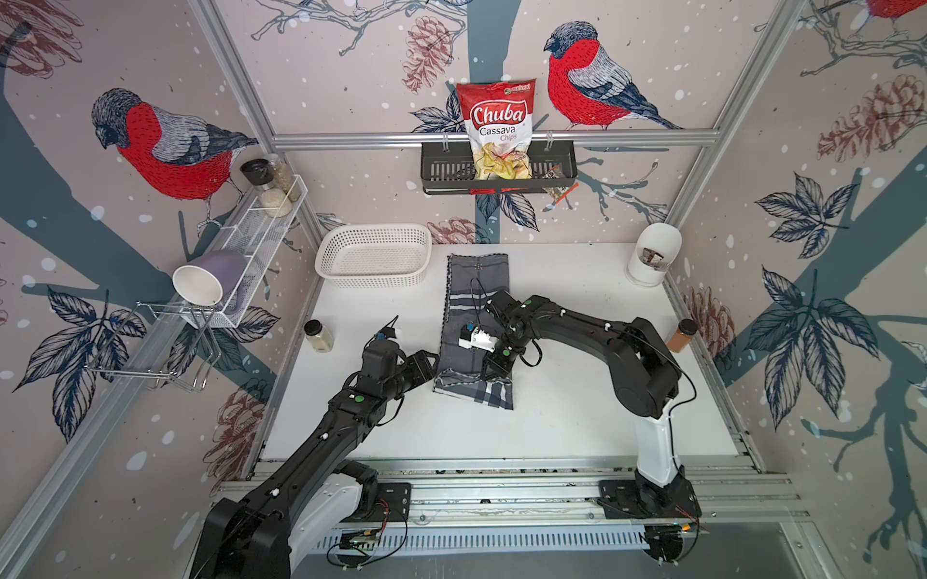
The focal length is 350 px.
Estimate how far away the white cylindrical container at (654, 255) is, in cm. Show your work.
Edge pixels: (641, 286), (667, 224)
Physical span ≈ 20.1 cm
Apparent span = sqrt((667 - 641)^2 + (286 - 224)^2) = 67 px
Distance = focal length * physical span / apparent span = 350 * 20.1 / 67 = 105.0 cm
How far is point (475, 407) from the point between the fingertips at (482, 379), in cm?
7.5
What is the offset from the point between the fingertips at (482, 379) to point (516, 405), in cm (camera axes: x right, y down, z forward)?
8.6, 6.9, 1.2
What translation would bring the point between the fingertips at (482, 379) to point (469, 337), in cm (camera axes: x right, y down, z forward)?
-3.3, -11.1, -5.2
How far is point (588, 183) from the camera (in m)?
1.11
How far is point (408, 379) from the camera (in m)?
0.73
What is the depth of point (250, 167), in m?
0.81
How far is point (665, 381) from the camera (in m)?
0.54
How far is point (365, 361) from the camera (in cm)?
64.3
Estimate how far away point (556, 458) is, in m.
0.82
